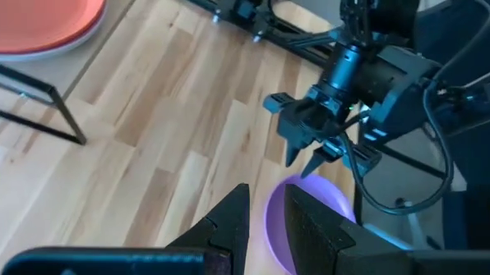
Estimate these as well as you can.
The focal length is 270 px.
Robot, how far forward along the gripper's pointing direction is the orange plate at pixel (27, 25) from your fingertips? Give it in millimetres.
215mm
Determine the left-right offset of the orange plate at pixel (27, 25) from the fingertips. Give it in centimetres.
left 24.6cm
